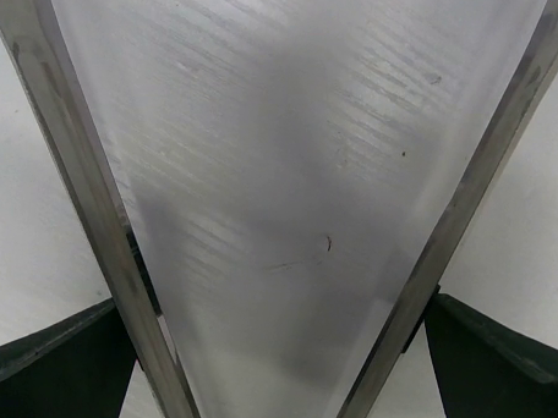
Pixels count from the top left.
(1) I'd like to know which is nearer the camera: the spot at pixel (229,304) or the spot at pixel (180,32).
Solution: the spot at pixel (180,32)
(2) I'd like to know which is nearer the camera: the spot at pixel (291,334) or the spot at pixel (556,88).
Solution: the spot at pixel (556,88)
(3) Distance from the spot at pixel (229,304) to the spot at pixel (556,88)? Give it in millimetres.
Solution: 111 mm
